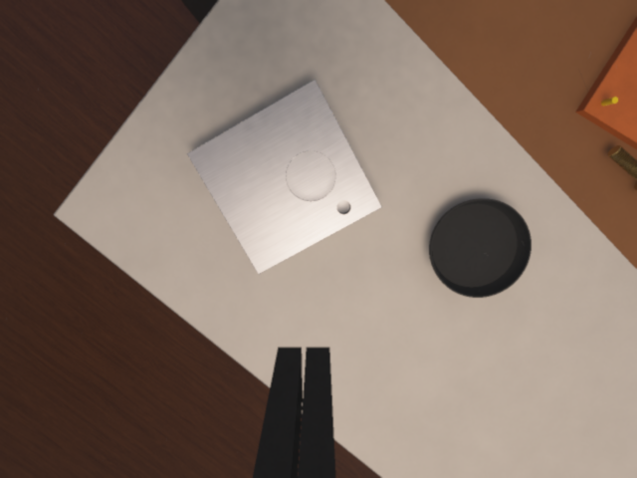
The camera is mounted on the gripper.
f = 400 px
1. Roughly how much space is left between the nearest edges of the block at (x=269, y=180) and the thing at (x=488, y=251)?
5.3 centimeters
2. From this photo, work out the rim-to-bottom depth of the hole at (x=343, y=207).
1.3 centimeters
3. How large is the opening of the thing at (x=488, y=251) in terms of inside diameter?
8.8 centimeters
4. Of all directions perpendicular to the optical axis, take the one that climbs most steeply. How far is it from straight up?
81 degrees
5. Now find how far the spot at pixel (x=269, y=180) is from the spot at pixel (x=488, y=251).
21.3 centimeters
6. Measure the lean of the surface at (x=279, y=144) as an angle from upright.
90 degrees
